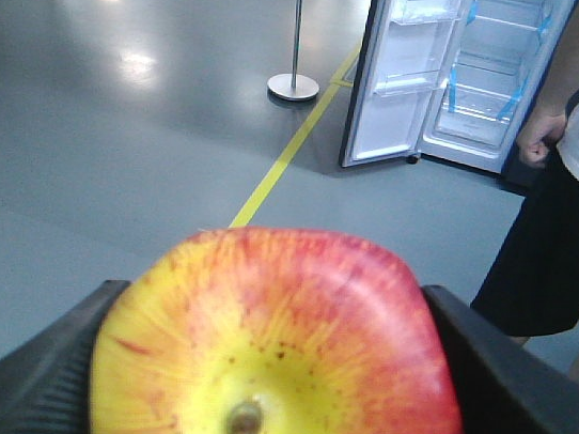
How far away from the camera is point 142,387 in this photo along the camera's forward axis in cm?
8.6

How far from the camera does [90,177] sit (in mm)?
2037

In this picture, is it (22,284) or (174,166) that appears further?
(174,166)

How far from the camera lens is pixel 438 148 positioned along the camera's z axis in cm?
234.5

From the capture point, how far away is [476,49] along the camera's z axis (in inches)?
97.10

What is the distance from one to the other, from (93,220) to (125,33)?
68.55 inches

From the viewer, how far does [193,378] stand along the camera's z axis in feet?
0.288

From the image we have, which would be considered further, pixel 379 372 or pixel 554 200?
pixel 554 200

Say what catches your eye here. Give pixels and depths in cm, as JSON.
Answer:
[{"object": "apple", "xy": [274, 324], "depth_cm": 9.1}]

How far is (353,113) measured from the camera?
2025 millimetres

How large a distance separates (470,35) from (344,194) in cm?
100.9

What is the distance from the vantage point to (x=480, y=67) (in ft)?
7.985

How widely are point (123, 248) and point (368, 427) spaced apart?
1772 mm

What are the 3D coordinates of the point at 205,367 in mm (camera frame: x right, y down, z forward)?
(-14, 25, 89)

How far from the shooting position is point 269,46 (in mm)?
3205

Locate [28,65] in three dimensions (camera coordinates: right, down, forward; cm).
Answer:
(-136.8, -79.3, 271.4)

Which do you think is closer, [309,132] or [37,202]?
[37,202]

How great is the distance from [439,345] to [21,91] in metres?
2.820
